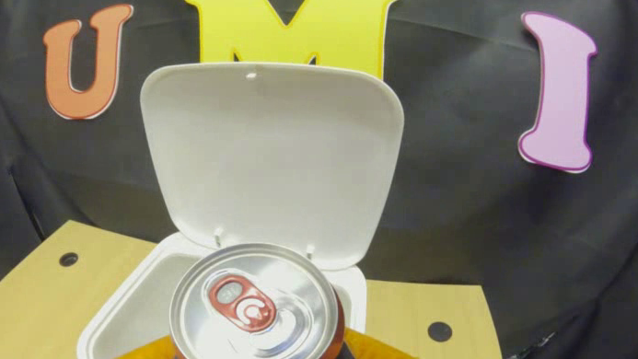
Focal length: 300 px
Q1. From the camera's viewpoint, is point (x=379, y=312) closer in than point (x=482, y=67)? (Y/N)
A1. N

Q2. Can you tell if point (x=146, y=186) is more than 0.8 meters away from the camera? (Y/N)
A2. N

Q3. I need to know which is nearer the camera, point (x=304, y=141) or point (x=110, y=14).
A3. From the camera's viewpoint, the closer of point (x=304, y=141) and point (x=110, y=14) is point (x=304, y=141).

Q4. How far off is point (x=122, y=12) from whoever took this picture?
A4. Measured from the camera, point (x=122, y=12) is 0.385 meters away.

